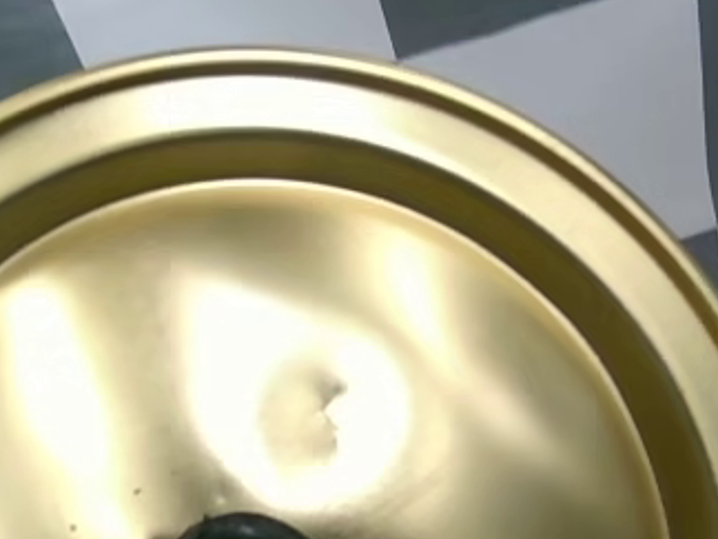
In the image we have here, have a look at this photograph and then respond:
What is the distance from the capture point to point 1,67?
462 mm

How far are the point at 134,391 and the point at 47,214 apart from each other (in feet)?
0.12

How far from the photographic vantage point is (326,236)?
15.4 centimetres

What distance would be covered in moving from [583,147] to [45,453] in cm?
42.0

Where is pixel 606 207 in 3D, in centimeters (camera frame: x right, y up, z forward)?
(4.2, 1.0, 14.9)

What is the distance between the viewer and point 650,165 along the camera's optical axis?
51.7 cm

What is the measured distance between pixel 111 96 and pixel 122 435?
0.06m

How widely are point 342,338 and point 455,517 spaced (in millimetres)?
36

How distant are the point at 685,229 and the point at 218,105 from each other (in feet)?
1.46

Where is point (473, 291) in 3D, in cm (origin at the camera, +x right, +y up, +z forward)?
(2.0, -0.4, 15.3)

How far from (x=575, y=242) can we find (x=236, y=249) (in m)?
0.06

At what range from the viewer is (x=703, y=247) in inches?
21.37

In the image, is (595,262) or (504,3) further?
(504,3)

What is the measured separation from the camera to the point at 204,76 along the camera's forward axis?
0.15 metres

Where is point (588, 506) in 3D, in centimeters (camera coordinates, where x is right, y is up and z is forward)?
(3.9, -4.1, 14.6)

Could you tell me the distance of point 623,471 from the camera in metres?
0.15

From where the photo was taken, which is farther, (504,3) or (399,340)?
(504,3)

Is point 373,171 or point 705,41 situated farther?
point 705,41

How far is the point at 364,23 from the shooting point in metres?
0.47

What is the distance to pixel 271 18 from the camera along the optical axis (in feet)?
1.51

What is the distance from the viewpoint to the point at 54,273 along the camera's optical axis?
151 mm
